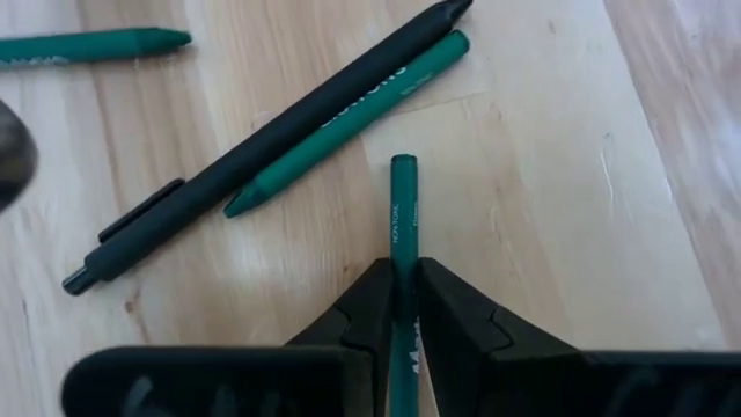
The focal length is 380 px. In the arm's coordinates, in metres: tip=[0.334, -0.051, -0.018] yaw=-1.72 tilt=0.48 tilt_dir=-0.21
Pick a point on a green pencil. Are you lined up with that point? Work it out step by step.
Green pencil: pixel (402, 219)
Going straight down, the gripper lands at: (408, 277)
Offset right in the picture ≈ -0.003 m
Offset up in the picture ≈ 0.015 m
Picture right, in the arm's axes = (cos(yaw), sin(yaw)) = (cos(-1.72), sin(-1.72)) = (-0.149, -0.989)
Picture up, in the arm's axes = (-sin(yaw), cos(yaw)) = (0.989, -0.149)
Move = offset right × picture right + offset up × picture up = -0.003 × (-0.149, -0.989) + 0.015 × (0.989, -0.149) = (0.015, 0.001) m
New position = tip + move = (0.334, -0.051) + (0.015, 0.001) = (0.349, -0.050) m
Distance to move = √(0.015² + 0.001²) = 0.015 m
Lined up (within 0.02 m)? 0.015 < 0.02, so yes
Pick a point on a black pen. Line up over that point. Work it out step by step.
Black pen: pixel (265, 145)
Going straight down, the gripper lands at: (408, 277)
Offset right in the picture ≈ -0.038 m
Offset up in the picture ≈ 0.034 m
Picture right, in the arm's axes = (cos(yaw), sin(yaw)) = (cos(-1.72), sin(-1.72)) = (-0.149, -0.989)
Picture up, in the arm's axes = (-sin(yaw), cos(yaw)) = (0.989, -0.149)
Move = offset right × picture right + offset up × picture up = -0.038 × (-0.149, -0.989) + 0.034 × (0.989, -0.149) = (0.039, 0.033) m
New position = tip + move = (0.334, -0.051) + (0.039, 0.033) = (0.373, -0.018) m
Distance to move = √(0.039² + 0.033²) = 0.051 m
Lined up before the move (within 0.02 m)? 0.051 ≥ 0.02, so no
